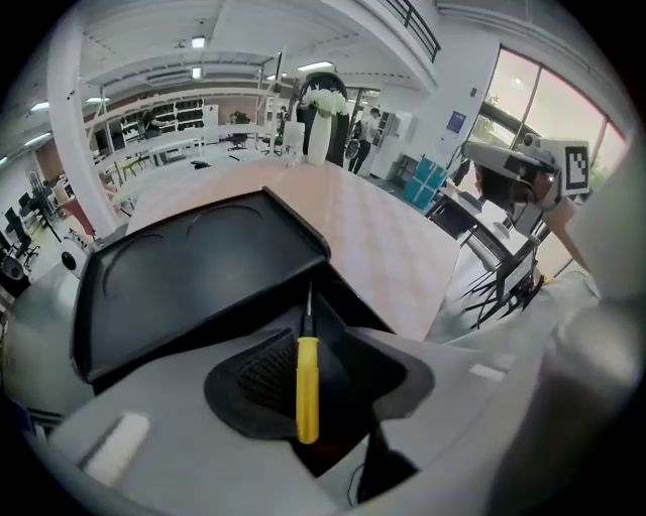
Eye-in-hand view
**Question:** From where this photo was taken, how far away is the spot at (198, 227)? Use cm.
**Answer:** 14.2

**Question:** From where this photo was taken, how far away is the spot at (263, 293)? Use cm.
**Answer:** 11.4

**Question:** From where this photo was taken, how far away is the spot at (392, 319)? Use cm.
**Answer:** 17.7

